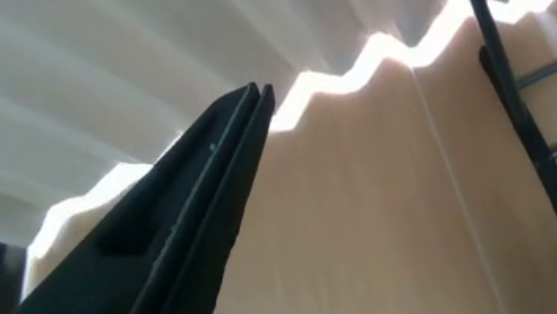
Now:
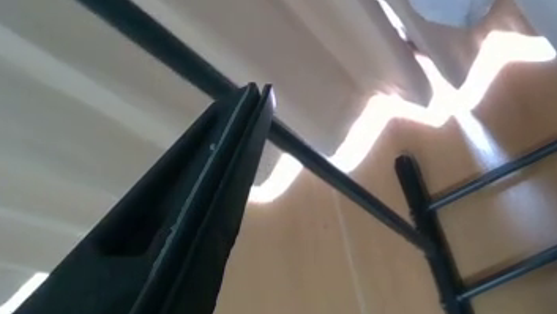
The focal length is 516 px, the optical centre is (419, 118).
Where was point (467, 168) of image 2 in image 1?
[546, 54]
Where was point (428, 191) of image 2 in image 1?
[507, 77]
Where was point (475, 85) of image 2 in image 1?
out of view
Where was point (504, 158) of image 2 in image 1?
out of view
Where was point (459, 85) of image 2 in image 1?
out of view
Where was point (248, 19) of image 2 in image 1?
out of view
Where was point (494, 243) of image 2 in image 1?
out of view
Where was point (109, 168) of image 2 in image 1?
[222, 39]
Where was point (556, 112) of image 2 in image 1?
out of view
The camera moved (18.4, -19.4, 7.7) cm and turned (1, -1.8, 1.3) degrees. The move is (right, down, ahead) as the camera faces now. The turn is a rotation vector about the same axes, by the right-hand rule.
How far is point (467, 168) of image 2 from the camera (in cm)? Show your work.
In image 1: (546, 54)
Lens distortion: small
With the camera's turn undone = (546, 54) rotated by (-1, 1.8, -1.3) degrees = (562, 60)
Parallax in y = 60 - 168 = -108 px
Pixels from centre = 60 - 118 = -58 px
Depth = (focal length · move down - pixels from centre · move ahead) / parallax = (516 · (-19.4) - (-58) · 7.7) / (-108) = (-10010.4 - (-446.6)) / (-108) = -9563.8 / (-108) = 88.6 cm
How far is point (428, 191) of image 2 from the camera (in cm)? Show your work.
In image 1: (507, 77)
Lens distortion: small
With the camera's turn undone = (507, 77) rotated by (-1, 1.8, -1.3) degrees = (523, 84)
Parallax in y = 84 - 191 = -107 px
Pixels from centre = 84 - 118 = -34 px
Depth = (focal length · move down - pixels from centre · move ahead) / parallax = (516 · (-19.4) - (-34) · 7.7) / (-107) = (-10010.4 - (-261.8)) / (-107) = -9748.6 / (-107) = 91.1 cm
